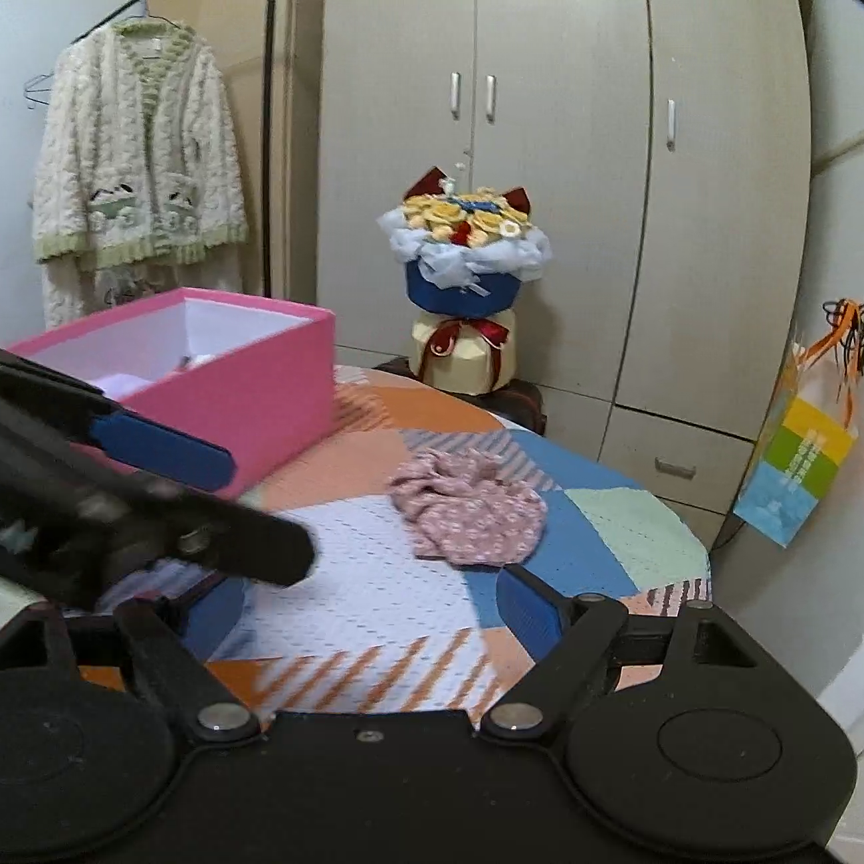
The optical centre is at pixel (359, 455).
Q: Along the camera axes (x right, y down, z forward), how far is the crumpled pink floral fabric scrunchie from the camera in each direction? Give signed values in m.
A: 0.061, 0.031, 0.297
